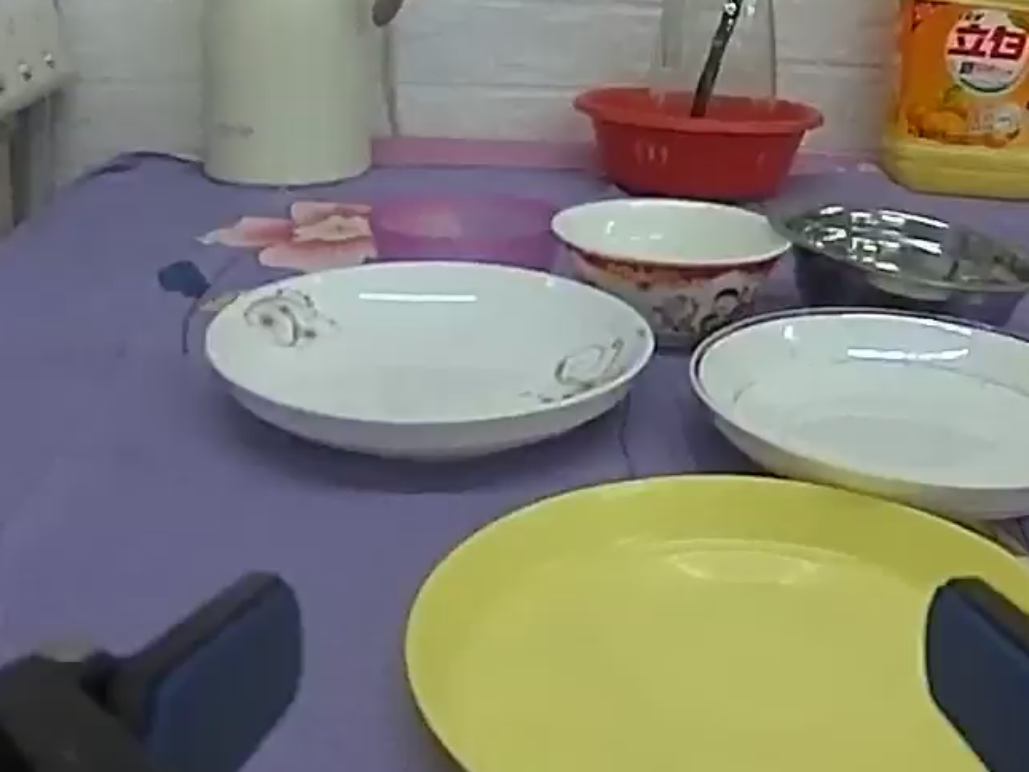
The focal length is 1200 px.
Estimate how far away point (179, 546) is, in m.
0.356
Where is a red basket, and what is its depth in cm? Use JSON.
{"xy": [729, 157], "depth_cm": 83.1}
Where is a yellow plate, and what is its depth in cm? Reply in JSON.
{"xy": [677, 681], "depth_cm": 31.2}
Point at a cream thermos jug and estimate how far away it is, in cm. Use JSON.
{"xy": [295, 19], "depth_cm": 81.4}
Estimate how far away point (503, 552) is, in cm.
34.6
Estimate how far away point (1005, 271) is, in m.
0.595
